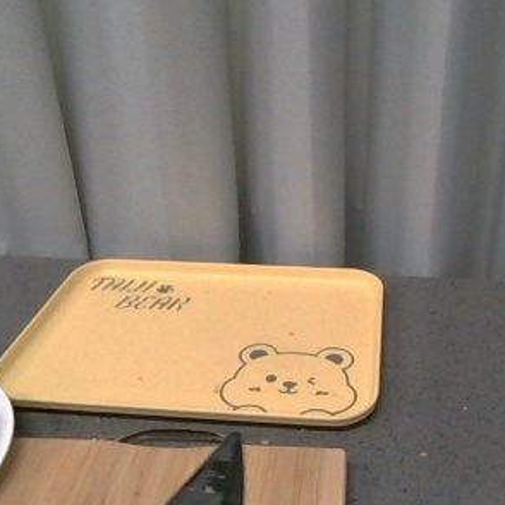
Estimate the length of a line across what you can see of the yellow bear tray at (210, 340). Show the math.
True span ≈ 31.7 cm
Edges: (21, 333), (380, 350)
Span in pixels = sqrt((380 - 21)^2 + (350 - 333)^2) = 359 px
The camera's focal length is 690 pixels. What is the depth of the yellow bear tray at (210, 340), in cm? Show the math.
Distance = focal length * true span / span in pixels = 690 * 31.7 / 359 = 60.9 cm
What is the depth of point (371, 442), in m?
0.490
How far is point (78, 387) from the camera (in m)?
0.548
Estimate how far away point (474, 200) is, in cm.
69.8
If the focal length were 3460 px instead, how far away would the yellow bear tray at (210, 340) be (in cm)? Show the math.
Distance = focal length * true span / span in pixels = 3460 * 31.7 / 359 = 305.5 cm
